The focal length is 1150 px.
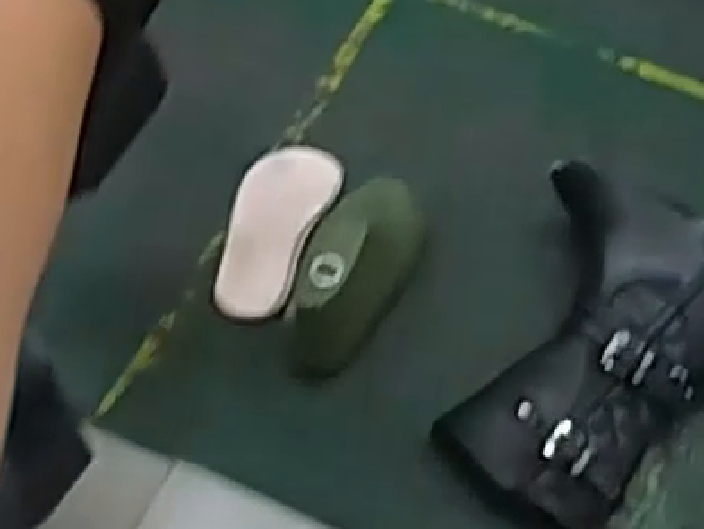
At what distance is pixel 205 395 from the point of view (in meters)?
0.615

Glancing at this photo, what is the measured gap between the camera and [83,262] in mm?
696

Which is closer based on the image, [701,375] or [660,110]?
[701,375]

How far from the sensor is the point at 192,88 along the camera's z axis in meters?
0.769

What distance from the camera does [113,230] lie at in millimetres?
705

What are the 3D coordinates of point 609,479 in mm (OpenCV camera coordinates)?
(129, 108, 574)

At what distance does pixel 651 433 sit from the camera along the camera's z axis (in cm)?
59.9

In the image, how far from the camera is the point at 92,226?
2.299 feet

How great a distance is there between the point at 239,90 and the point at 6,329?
500 millimetres

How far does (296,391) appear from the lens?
627mm

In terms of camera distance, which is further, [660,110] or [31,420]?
[660,110]

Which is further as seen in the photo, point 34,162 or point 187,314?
point 187,314

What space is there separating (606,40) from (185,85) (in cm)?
29.6

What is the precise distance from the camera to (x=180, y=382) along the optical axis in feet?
2.028

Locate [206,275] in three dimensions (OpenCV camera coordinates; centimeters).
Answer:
(-8.4, 0.6, 66.6)

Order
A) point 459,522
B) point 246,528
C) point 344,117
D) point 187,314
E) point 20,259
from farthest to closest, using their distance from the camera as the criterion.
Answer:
point 344,117, point 187,314, point 459,522, point 246,528, point 20,259

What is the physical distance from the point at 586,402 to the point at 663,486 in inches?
2.43

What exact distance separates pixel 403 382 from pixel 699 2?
399mm

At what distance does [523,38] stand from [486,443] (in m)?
0.338

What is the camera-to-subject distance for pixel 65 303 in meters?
0.680

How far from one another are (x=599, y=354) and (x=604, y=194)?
9.8cm

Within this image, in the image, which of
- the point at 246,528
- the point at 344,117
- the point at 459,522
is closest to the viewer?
the point at 246,528

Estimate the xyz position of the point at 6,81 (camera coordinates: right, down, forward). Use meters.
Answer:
(-0.091, -0.048, 0.304)
